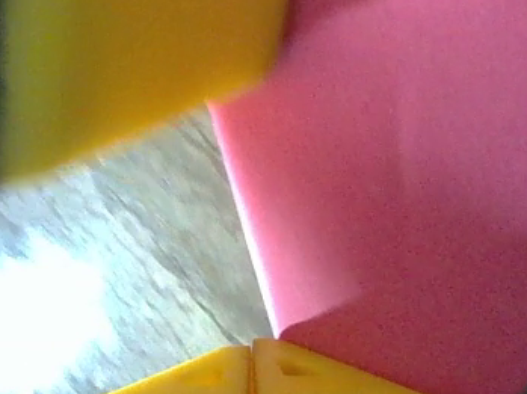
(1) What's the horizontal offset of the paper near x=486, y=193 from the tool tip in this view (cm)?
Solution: 2.6 centimeters to the right
